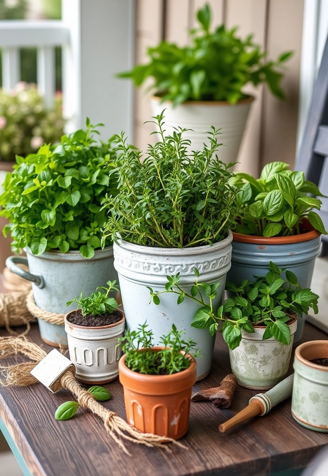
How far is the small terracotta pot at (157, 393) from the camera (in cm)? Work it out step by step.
Opposite edges: (124, 354), (179, 438)
True size ≈ 14.6 cm
Size in pixels = √((179 − 124)² + (438 − 354)²) = 100 px
Focal length ≈ 590 px
Distance from the camera = focal length × true size / size in pixels = 590 × 14.6 / 100 = 86.1 cm
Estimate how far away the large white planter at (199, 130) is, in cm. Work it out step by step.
Opposite edges: (151, 107), (251, 107)
True size ≈ 31.2 cm
Size in pixels = 251 − 151 = 100 px
Distance from the camera = focal length × true size / size in pixels = 590 × 31.2 / 100 = 184.1 cm
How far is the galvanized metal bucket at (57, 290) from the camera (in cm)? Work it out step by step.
Opposite edges: (6, 267), (113, 267)
True size ≈ 21.2 cm
Size in pixels = 113 − 6 = 107 px
Distance from the camera = focal length × true size / size in pixels = 590 × 21.2 / 107 = 116.9 cm
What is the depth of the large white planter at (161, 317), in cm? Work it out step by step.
Opposite edges: (199, 246), (198, 380)
True size ≈ 22.1 cm
Size in pixels = √((199 − 198)² + (380 − 246)²) = 134 px
Distance from the camera = focal length × true size / size in pixels = 590 × 22.1 / 134 = 97.3 cm
